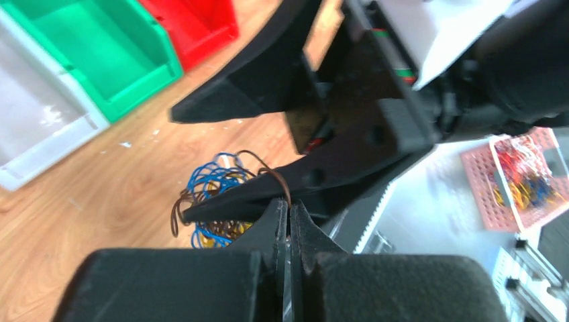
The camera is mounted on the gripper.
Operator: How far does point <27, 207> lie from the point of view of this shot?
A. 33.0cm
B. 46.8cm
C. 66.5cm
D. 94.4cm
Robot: A.
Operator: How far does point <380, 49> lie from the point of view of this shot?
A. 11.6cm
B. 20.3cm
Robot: A.
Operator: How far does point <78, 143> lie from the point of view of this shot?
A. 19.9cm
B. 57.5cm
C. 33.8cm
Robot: C.
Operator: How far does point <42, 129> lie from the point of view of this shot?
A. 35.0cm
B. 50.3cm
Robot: A.
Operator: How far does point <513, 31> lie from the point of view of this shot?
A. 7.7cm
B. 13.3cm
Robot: B.
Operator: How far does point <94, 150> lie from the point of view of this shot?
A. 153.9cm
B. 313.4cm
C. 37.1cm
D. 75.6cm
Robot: C.
